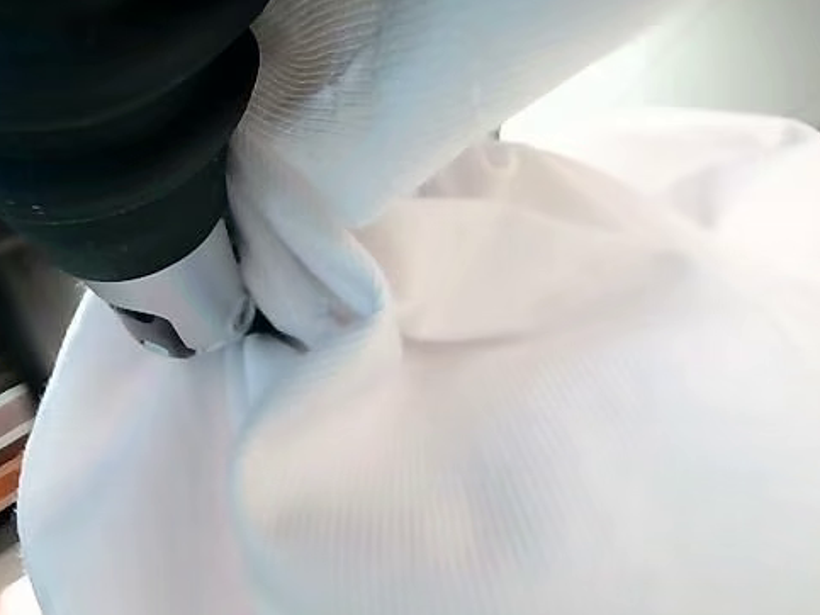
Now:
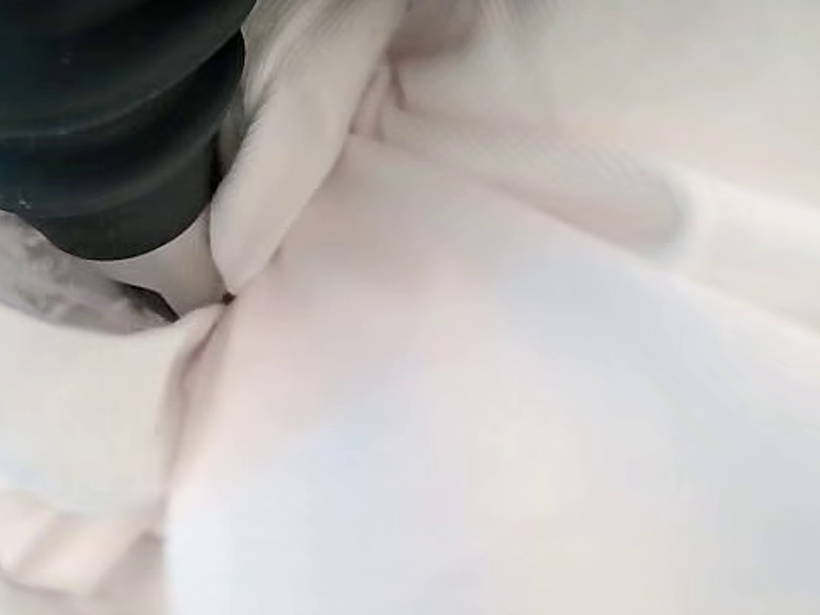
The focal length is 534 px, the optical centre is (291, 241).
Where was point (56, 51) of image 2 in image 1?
on the gripper
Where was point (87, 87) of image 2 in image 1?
on the gripper
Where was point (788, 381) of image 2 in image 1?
out of view
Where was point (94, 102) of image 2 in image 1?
on the gripper
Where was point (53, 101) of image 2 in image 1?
on the gripper
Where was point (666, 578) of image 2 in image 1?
out of view
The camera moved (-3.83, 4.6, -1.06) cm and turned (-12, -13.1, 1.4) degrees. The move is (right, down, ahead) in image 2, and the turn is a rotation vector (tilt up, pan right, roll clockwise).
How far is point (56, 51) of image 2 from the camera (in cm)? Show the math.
Match in image 1: it moves with the camera, so can't triangulate
Depth ≈ 6.0 cm
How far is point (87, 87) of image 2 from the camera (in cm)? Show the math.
Match in image 1: it moves with the camera, so can't triangulate
Depth ≈ 6.3 cm
